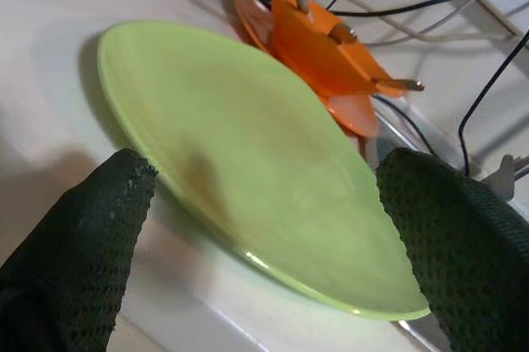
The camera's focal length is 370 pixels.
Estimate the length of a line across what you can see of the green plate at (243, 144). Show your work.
Physical span ~ 21.1 cm
Edge pixels: (147, 22), (382, 318)
Apparent span = sqrt((382 - 147)**2 + (318 - 22)**2) = 378 px
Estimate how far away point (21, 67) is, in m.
0.170
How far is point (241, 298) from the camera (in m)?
0.160
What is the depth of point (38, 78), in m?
0.172
